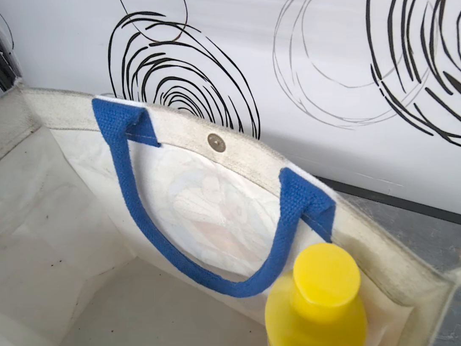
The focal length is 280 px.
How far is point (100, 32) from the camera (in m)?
0.492
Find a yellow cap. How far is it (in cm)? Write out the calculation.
Pixel: (324, 271)
Edges: (294, 280), (360, 284)
Size in pixels = √((360 − 294)² + (284 − 280)²) = 66 px
True size ≈ 2.7 cm
Depth = focal length × true size ÷ size in pixels = 280 × 2.7 ÷ 66 = 11.5 cm
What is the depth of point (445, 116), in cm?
37.0
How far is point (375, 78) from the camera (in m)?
0.373
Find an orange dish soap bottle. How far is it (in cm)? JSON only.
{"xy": [316, 312], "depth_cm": 11.6}
